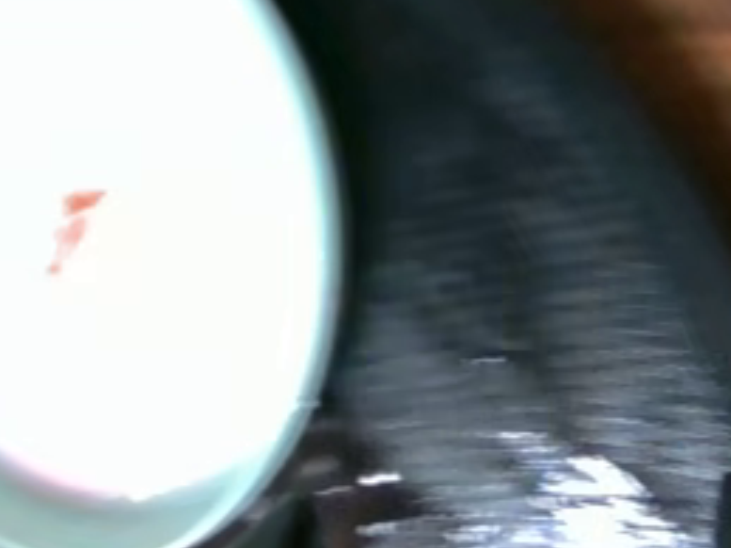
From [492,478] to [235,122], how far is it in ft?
0.34

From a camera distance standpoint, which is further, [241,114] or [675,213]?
[241,114]

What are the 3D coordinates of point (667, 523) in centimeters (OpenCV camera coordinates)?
(6.3, 5.2, 18.8)

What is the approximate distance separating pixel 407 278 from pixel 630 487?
2.62 inches

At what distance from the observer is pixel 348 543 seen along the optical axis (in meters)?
0.23

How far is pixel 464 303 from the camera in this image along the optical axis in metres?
0.20

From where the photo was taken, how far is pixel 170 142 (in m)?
0.23

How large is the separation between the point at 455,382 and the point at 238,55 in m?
0.09

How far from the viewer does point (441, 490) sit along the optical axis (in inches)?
8.37

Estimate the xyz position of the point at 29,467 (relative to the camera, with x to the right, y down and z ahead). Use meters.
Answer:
(-0.093, 0.054, 0.278)

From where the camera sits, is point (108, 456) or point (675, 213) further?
point (108, 456)

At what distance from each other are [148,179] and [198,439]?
0.07 meters

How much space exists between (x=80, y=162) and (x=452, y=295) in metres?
0.11

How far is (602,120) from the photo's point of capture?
7.17 inches

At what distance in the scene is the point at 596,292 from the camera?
0.19m

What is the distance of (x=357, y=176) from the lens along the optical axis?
0.691ft

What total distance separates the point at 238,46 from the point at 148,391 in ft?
0.31

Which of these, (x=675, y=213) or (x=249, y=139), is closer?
(x=675, y=213)

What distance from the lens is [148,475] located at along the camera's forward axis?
0.845 ft

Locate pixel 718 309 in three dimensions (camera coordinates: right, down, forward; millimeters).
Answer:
(71, 7, 177)

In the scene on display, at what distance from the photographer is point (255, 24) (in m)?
0.21
